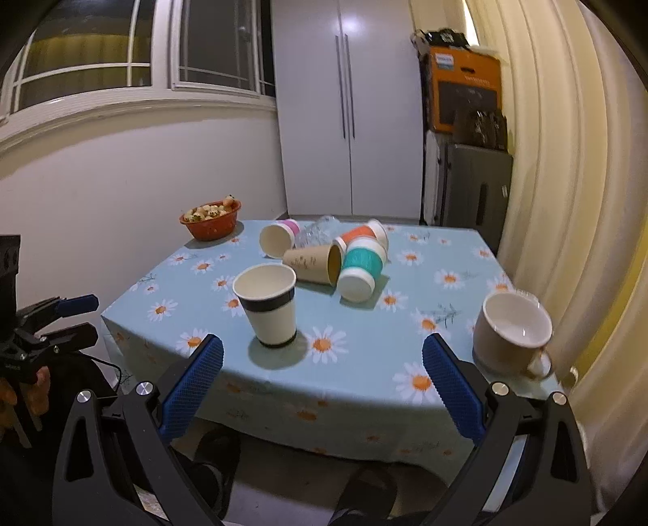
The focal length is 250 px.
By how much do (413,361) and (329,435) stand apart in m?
0.167

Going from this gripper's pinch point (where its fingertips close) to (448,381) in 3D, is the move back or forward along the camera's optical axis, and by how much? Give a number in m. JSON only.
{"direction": "back", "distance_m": 0.048}

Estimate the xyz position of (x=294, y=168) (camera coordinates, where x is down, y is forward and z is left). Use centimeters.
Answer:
(-74.6, 173.4, 19.8)

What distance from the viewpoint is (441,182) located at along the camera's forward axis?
48.03 inches

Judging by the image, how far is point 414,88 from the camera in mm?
1222

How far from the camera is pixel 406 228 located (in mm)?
616

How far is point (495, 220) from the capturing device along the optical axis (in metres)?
1.057

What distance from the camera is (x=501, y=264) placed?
110.7 centimetres

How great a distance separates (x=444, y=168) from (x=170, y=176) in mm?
1318

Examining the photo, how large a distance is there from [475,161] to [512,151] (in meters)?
0.255

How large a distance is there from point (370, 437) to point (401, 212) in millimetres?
1654

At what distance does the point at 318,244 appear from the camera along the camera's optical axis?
1.526 ft

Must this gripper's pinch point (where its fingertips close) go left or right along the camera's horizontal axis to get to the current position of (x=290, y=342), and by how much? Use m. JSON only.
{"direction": "left", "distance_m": 0.041}

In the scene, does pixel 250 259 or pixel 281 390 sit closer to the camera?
pixel 281 390

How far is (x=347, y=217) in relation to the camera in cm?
184.4

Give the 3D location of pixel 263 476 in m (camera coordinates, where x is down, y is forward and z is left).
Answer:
(0.515, 0.446, 0.144)

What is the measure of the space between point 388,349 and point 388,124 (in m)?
1.584

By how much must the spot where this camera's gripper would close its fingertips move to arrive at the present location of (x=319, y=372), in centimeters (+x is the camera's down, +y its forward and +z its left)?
(8.4, 14.3, 0.2)

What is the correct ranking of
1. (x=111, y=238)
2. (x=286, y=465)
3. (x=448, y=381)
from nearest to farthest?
(x=448, y=381) → (x=286, y=465) → (x=111, y=238)

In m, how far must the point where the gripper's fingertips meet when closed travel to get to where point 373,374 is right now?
0.168

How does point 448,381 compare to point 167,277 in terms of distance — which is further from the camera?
point 167,277

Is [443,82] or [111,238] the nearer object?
[111,238]

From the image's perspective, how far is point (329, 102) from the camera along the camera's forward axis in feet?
4.651

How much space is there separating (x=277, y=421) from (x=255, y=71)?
183.0cm

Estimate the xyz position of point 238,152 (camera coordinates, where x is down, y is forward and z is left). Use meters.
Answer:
(-0.663, 1.252, 0.467)

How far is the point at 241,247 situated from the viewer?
582mm

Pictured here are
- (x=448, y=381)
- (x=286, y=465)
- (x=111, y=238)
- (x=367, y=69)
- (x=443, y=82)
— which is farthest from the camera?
(x=367, y=69)
